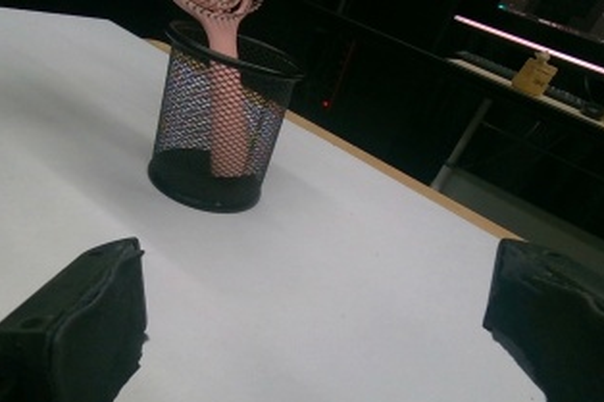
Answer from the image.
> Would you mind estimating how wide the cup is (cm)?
That'd be about 7.5cm.
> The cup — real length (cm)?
That's around 12.3cm.
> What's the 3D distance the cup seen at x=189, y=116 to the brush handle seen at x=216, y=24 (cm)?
7.1cm
